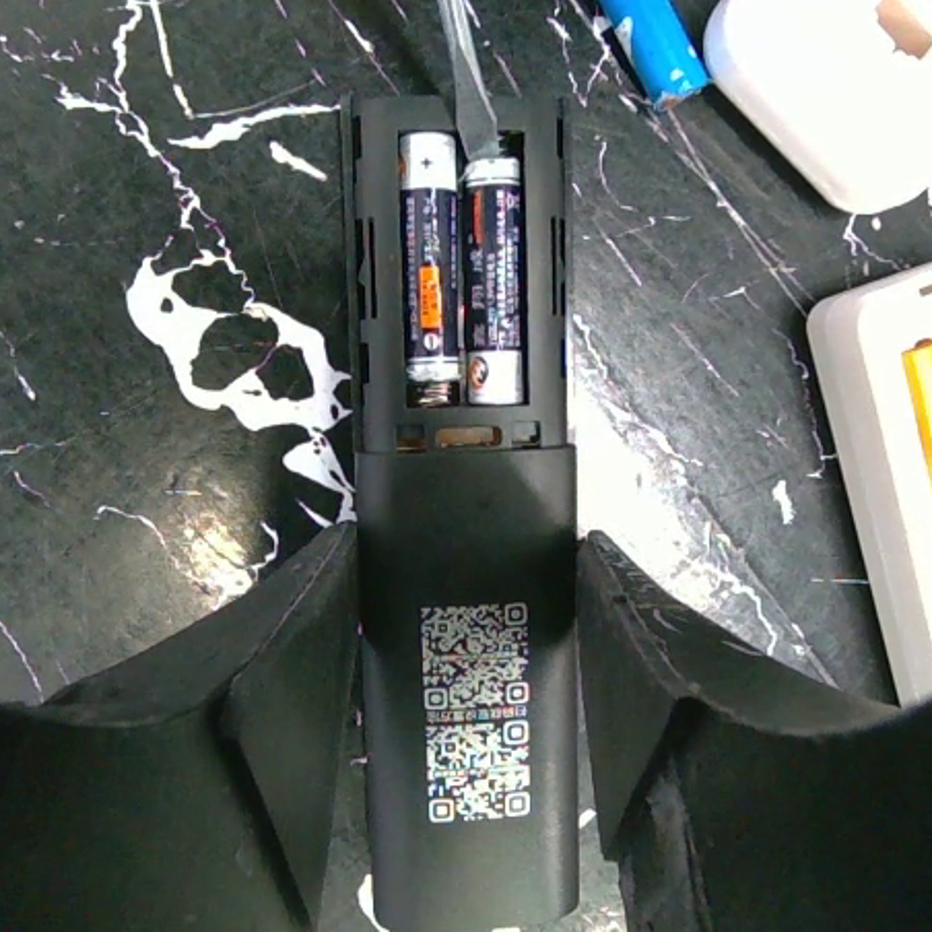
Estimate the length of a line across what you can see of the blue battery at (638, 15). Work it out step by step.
Actual span ≈ 1.0 cm
Endpoints: (614, 28), (669, 0)
Apparent span = √((669 − 614)² + (28 − 0)²) = 62 px
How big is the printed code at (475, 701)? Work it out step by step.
Actual span ≈ 3.7 cm
Endpoints: (473, 607), (479, 819)
Apparent span = √((479 − 473)² + (819 − 607)²) = 212 px
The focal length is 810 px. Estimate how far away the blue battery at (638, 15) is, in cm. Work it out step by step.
Depth = focal length × actual span / apparent span = 810 × 1.0 / 62 = 13.1 cm
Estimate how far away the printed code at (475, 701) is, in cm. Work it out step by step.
Depth = focal length × actual span / apparent span = 810 × 3.7 / 212 = 14.1 cm
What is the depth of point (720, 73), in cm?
14.0
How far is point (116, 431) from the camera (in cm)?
14.5
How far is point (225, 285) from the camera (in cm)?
14.4
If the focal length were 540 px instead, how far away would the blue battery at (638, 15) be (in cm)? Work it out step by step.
Depth = focal length × actual span / apparent span = 540 × 1.0 / 62 = 8.7 cm
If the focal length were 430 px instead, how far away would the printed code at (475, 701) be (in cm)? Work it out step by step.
Depth = focal length × actual span / apparent span = 430 × 3.7 / 212 = 7.5 cm
